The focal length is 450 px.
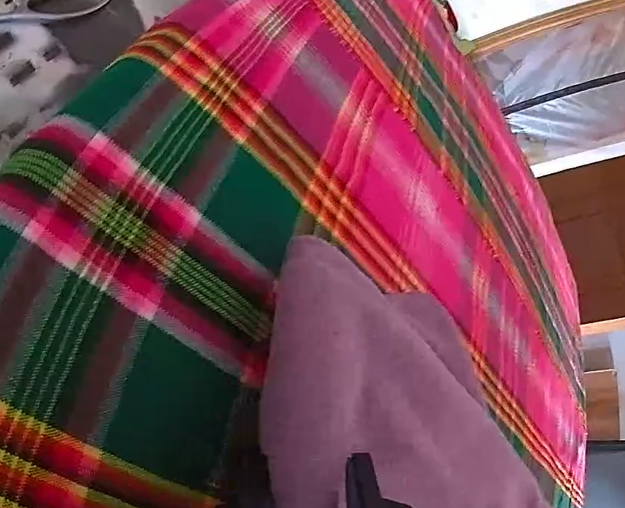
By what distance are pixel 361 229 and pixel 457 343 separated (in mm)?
68

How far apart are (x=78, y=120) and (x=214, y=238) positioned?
0.191ft

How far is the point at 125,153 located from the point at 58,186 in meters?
0.025

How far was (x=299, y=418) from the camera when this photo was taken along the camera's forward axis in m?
0.112

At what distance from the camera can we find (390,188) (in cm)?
24.0

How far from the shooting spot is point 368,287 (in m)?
0.152

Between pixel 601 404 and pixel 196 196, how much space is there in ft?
5.204

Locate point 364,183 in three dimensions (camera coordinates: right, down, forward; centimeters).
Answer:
(2.6, -3.6, 22.1)

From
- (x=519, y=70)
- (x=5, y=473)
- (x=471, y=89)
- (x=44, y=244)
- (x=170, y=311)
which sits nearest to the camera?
(x=5, y=473)

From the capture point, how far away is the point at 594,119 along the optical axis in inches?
62.19

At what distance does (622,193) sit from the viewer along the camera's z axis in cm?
148.4

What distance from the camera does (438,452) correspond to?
149mm

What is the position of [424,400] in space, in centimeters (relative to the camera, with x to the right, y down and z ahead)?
(4.0, 5.2, 15.0)

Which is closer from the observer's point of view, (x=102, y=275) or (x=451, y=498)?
(x=102, y=275)

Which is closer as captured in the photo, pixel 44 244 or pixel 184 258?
pixel 44 244

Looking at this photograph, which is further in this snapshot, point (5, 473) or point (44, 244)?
point (44, 244)

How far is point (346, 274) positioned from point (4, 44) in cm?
25.5

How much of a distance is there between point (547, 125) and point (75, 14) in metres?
1.896

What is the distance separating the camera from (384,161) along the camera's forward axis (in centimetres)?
24.4

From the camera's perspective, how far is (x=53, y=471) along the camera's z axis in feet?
0.272

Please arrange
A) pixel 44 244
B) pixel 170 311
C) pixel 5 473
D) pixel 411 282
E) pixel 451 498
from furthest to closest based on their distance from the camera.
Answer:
1. pixel 411 282
2. pixel 451 498
3. pixel 170 311
4. pixel 44 244
5. pixel 5 473

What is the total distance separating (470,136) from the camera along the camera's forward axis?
0.403 m

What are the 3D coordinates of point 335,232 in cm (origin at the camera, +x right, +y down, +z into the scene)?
(1.0, -0.9, 19.1)
